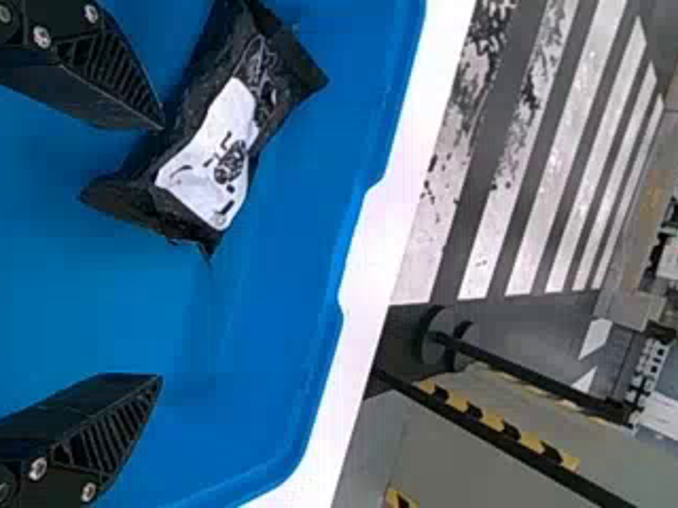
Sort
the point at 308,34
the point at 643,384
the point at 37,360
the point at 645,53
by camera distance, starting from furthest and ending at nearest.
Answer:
the point at 643,384
the point at 645,53
the point at 308,34
the point at 37,360

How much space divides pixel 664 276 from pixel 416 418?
7.34 m

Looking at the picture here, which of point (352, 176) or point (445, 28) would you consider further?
point (445, 28)

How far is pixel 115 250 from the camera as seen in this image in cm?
25.3

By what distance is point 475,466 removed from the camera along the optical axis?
2226mm

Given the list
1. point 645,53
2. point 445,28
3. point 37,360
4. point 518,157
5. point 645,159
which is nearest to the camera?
point 37,360

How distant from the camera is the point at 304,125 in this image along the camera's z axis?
277 millimetres

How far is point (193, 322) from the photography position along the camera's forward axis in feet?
0.98

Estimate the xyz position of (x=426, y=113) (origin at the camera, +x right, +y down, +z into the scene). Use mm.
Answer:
(80, -130, 424)

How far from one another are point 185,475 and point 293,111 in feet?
0.73

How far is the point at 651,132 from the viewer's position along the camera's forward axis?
16.971 ft

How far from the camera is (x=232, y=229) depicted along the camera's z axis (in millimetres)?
294

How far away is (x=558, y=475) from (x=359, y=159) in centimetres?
141.4

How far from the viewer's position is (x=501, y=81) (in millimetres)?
2152

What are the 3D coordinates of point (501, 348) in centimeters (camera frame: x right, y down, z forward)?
(117.9, 69.0, 337.7)

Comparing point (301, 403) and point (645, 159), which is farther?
point (645, 159)

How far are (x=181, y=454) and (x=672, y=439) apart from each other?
12826 millimetres

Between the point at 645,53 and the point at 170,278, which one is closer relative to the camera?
the point at 170,278

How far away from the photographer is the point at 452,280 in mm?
2399

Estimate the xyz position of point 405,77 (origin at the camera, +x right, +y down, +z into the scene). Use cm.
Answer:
(3.8, -10.2, 26.3)

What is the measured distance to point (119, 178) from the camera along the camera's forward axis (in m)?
0.24

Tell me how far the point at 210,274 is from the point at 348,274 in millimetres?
142

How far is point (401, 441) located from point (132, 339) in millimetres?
2448
